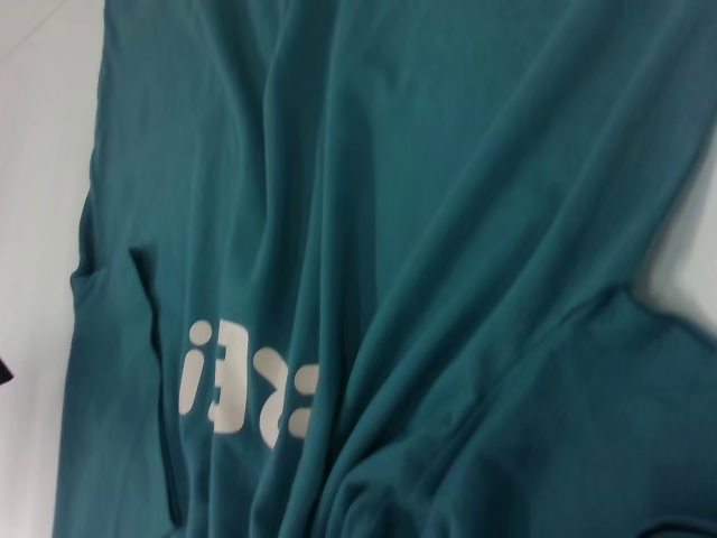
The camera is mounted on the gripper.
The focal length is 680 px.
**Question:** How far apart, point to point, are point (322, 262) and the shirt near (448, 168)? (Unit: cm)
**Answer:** 7.5 cm

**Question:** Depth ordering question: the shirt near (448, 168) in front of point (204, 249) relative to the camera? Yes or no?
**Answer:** Yes

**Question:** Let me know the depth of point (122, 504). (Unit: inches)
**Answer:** 16.1 in

